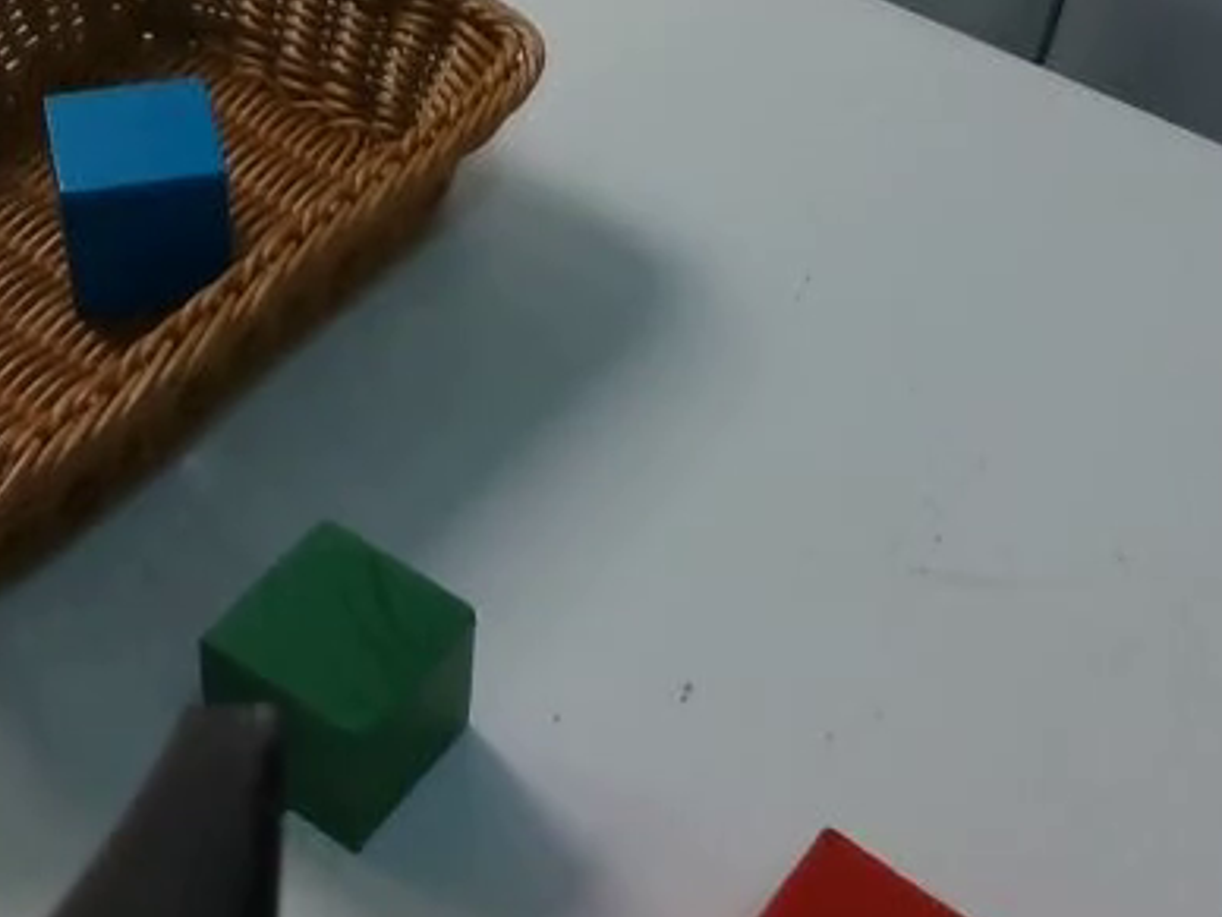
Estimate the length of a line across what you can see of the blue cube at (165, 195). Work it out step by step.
Actual size: about 4.9 cm
Endpoints: (62, 213), (227, 185)
Size in the image = sqrt((227 - 62)^2 + (213 - 185)^2) = 167 px
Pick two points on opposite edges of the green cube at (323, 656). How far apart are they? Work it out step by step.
Actual size: about 6.8 cm
Endpoints: (248, 589), (438, 759)
Size in the image = sqrt((438 - 248)^2 + (759 - 589)^2) = 255 px
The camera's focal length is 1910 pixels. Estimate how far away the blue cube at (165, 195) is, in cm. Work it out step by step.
Distance from the camera = focal length * actual size / size in the image = 1910 * 4.9 / 167 = 56.0 cm
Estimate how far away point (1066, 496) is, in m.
0.570
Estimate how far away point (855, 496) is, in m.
0.568
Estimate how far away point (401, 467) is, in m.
0.572
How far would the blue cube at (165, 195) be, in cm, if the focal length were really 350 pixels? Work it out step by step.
Distance from the camera = focal length * actual size / size in the image = 350 * 4.9 / 167 = 10.3 cm
